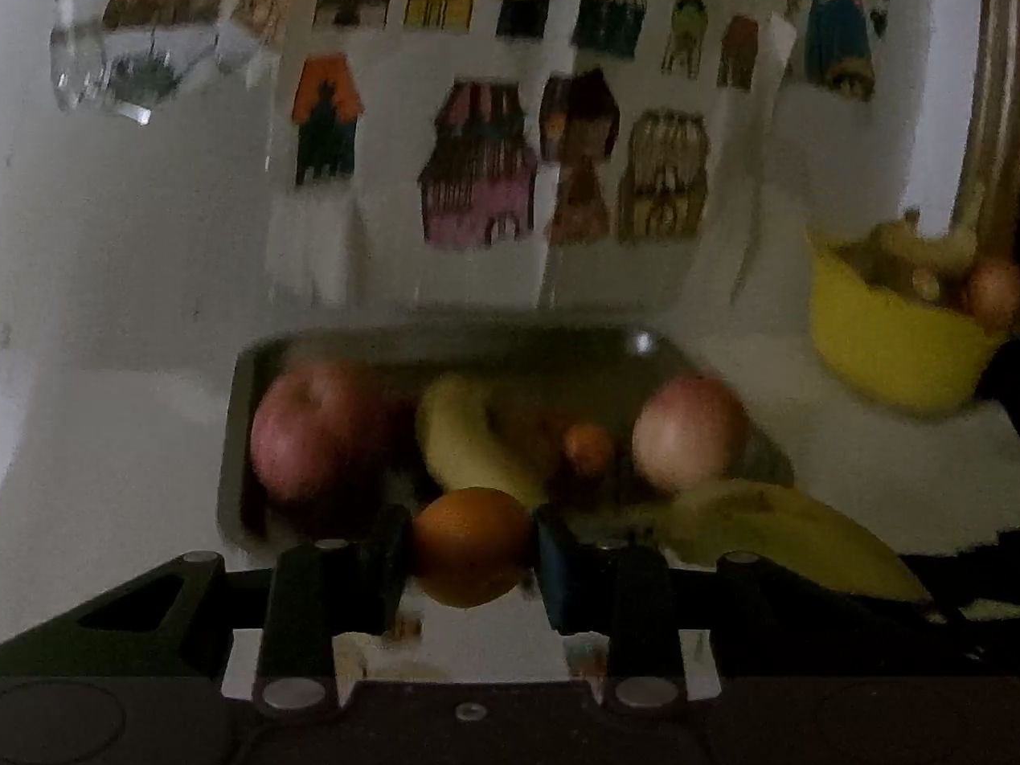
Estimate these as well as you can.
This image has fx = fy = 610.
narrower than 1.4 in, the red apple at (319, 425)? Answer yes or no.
no

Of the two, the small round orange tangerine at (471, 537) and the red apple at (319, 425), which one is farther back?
red apple

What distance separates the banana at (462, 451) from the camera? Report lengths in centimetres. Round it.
27

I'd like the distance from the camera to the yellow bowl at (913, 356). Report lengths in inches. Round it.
14

